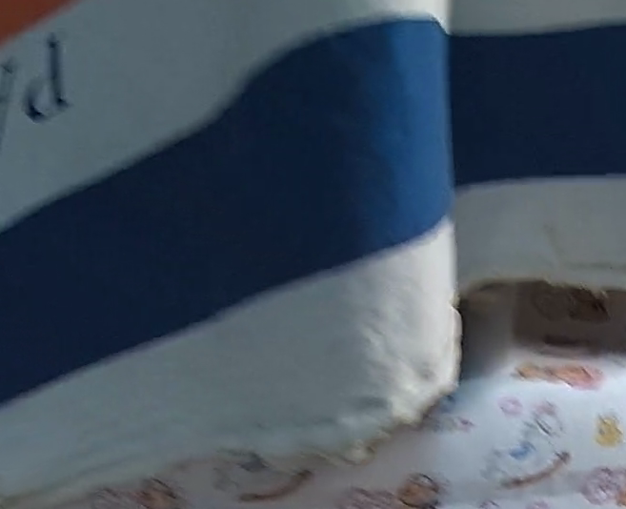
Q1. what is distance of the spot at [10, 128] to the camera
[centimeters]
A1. 21.1

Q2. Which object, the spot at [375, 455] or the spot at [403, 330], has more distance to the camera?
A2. spot at [375, 455]

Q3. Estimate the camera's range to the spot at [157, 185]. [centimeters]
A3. 19.9

